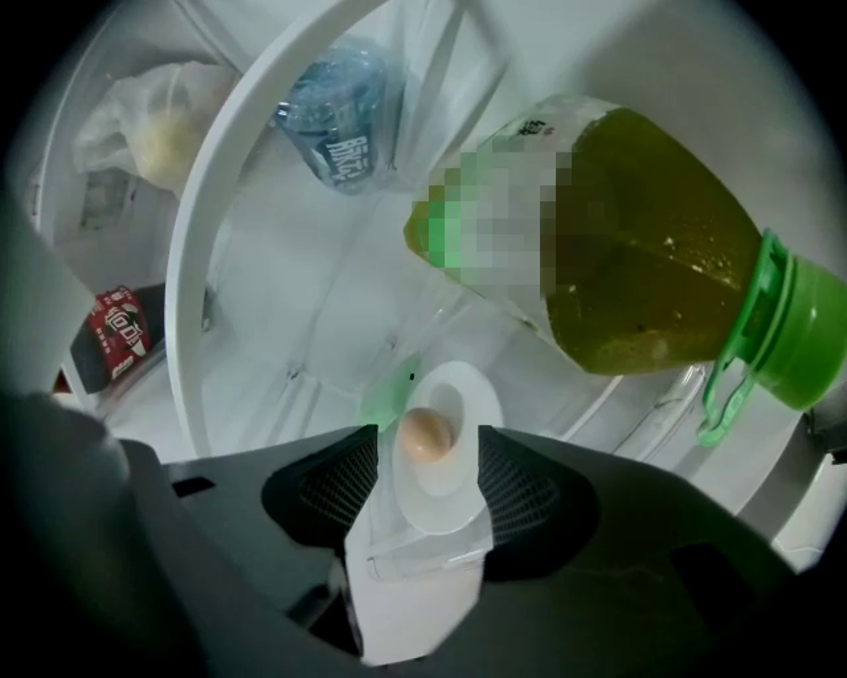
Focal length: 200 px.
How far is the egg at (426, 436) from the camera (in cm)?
17.3
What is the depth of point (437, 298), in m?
0.315
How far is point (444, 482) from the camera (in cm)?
14.4
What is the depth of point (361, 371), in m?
0.383
